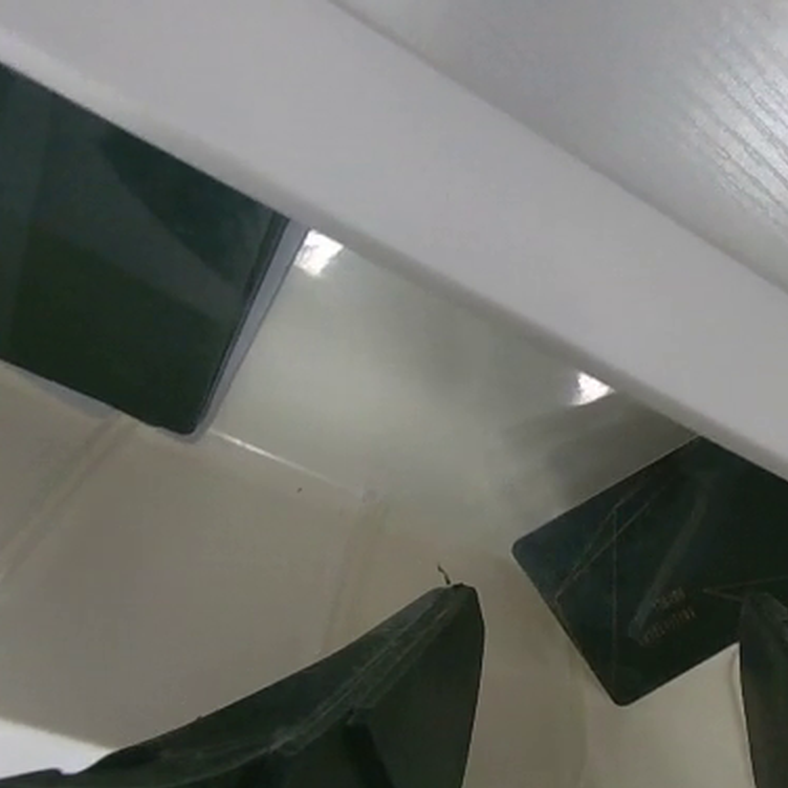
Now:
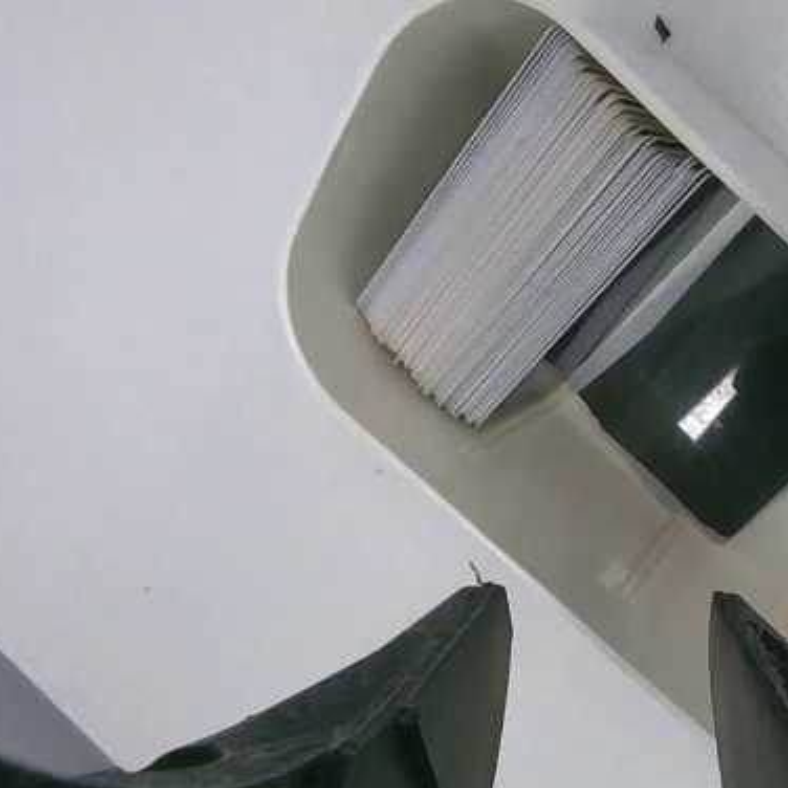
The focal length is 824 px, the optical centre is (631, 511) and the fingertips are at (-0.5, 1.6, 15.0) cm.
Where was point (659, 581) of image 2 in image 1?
[68, 543]
